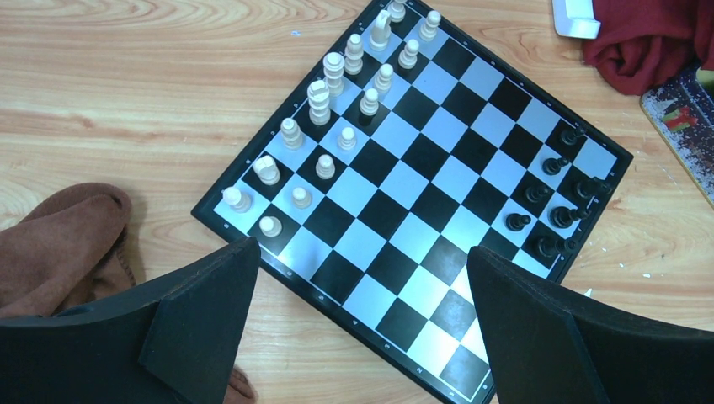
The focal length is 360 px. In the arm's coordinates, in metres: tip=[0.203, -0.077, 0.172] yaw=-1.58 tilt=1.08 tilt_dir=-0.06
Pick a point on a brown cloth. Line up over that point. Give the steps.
Brown cloth: at (66, 269)
Spot straight below the gripper: (346, 265)
Offset right in the image ≈ -0.200 m
Offset up in the image ≈ -0.010 m
Image right, in the arm's axes = (cos(yaw), sin(yaw)) = (cos(-1.58), sin(-1.58)) = (-0.009, -1.000)
Image up, in the arm's axes = (-sin(yaw), cos(yaw)) = (1.000, -0.009)
Move = offset right · image right + offset up · image up = -0.200 · (-0.009, -1.000) + (-0.010) · (1.000, -0.009) = (-0.008, 0.200) m
Target = tip + move = (0.203, -0.077) + (-0.008, 0.200) = (0.195, 0.123) m
Length of the move = √((-0.008)² + 0.200²) = 0.200 m
Lined up before moving (within 0.02 m)? 0.200 ≥ 0.02, so no
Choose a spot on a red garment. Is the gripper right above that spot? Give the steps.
Red garment: at (655, 37)
Spot straight below the gripper: (346, 265)
Offset right in the image ≈ 0.262 m
Offset up in the image ≈ 0.202 m
Image right, in the arm's axes = (cos(yaw), sin(yaw)) = (cos(-1.58), sin(-1.58)) = (-0.009, -1.000)
Image up, in the arm's axes = (-sin(yaw), cos(yaw)) = (1.000, -0.009)
Move = offset right · image right + offset up · image up = 0.262 · (-0.009, -1.000) + 0.202 · (1.000, -0.009) = (0.200, -0.264) m
Target = tip + move = (0.203, -0.077) + (0.200, -0.264) = (0.403, -0.341) m
Length of the move = √(0.200² + (-0.264)²) = 0.331 m
Lined up (within 0.02 m)? 0.331 ≥ 0.02, so no
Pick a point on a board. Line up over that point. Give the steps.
Board: at (420, 197)
Spot straight below the gripper: (346, 265)
Offset right in the image ≈ 0.060 m
Offset up in the image ≈ 0.059 m
Image right, in the arm's axes = (cos(yaw), sin(yaw)) = (cos(-1.58), sin(-1.58)) = (-0.009, -1.000)
Image up, in the arm's axes = (-sin(yaw), cos(yaw)) = (1.000, -0.009)
Move = offset right · image right + offset up · image up = 0.060 · (-0.009, -1.000) + 0.059 · (1.000, -0.009) = (0.058, -0.061) m
Target = tip + move = (0.203, -0.077) + (0.058, -0.061) = (0.261, -0.138) m
Length of the move = √(0.058² + (-0.061)²) = 0.084 m
Lined up before moving (within 0.02 m)? 0.084 ≥ 0.02, so no
